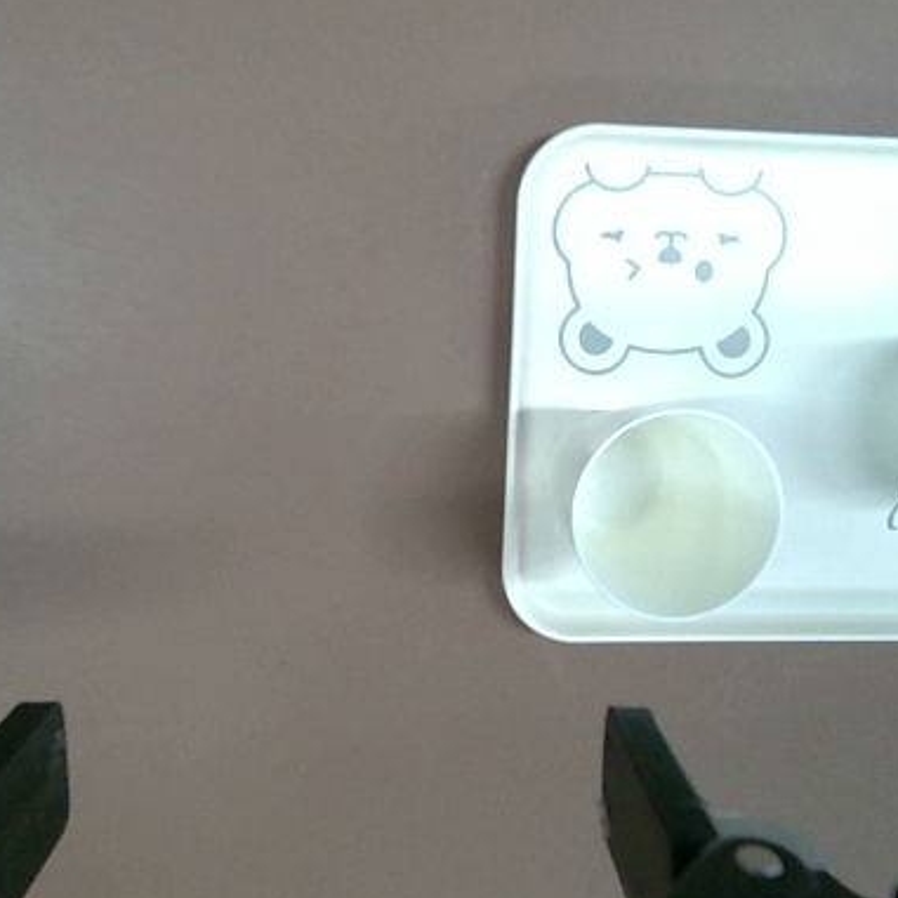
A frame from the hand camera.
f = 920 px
If the two vertical halves of the frame changed places, would the cup be found to the right of the centre line?
[A] yes [B] no
Answer:
B
If arms enter from the left and right edges of the photo and the nearer arm always does the grasp, should the left arm take the cup?
[A] yes [B] no
Answer:
B
